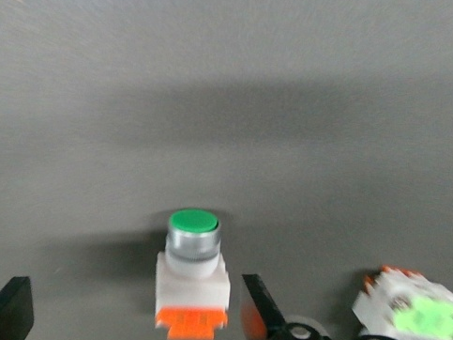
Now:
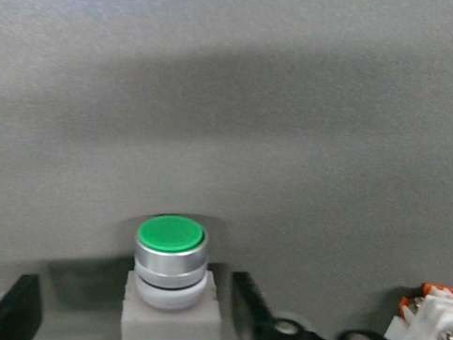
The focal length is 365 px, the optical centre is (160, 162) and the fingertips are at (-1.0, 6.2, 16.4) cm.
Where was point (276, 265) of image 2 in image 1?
[270, 250]
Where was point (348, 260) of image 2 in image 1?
[325, 247]
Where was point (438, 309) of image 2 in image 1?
[390, 283]
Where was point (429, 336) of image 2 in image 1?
[383, 304]
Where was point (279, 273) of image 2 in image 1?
[273, 256]
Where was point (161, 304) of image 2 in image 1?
[185, 273]
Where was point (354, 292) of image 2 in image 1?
[328, 272]
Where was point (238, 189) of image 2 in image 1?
[243, 190]
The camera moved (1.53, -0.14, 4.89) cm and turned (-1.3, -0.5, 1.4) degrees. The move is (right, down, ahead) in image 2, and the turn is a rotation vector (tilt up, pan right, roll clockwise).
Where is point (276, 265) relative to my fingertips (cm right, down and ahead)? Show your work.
Match in image 1: (270, 250)
Lens distortion: small
Without the rotation = (270, 250) rotated by (1.3, 0.5, -1.4) degrees = (275, 239)
Parallax in y = 239 - 265 = -26 px
Pixels from centre = 239 - 162 = 77 px
Depth = (focal length × move down - pixels from centre × move ahead) / parallax = (365 × (-0.14) - 77 × 4.89) / (-26) = (-51.1 - 376.53) / (-26) = -427.63 / (-26) = 16.4 cm
Right of the camera = (x - centre x) × depth / focal length = (276 - 160) × 16.4 / 365 = 5.2 cm
Down from the camera = (y - centre y) × depth / focal length = (265 - 162) × 16.4 / 365 = 4.6 cm
Offset = (right, down, depth) - fingertips = (5.2, 4.6, 16.4) - (-1.0, 6.2, 16.4) = (6.2, -1.6, 0.0) cm
Between the fingers? no
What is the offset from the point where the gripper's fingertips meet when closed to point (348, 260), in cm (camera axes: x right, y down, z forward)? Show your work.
Match in image 1: (325, 247)
Lens distortion: small
Without the rotation = (325, 247) rotated by (1.3, 0.5, -1.4) degrees = (330, 235)
Parallax in y = 235 - 260 = -25 px
Pixels from centre = 235 - 162 = 73 px
Depth = (focal length × move down - pixels from centre × move ahead) / parallax = (365 × (-0.14) - 73 × 4.89) / (-25) = (-51.1 - 356.97) / (-25) = -408.07 / (-25) = 16.3 cm
Right of the camera = (x - centre x) × depth / focal length = (348 - 160) × 16.3 / 365 = 8.4 cm
Down from the camera = (y - centre y) × depth / focal length = (260 - 162) × 16.3 / 365 = 4.4 cm
Offset = (right, down, depth) - fingertips = (8.4, 4.4, 16.3) - (-1.0, 6.2, 16.4) = (9.4, -1.8, -0.1) cm
Between the fingers? no
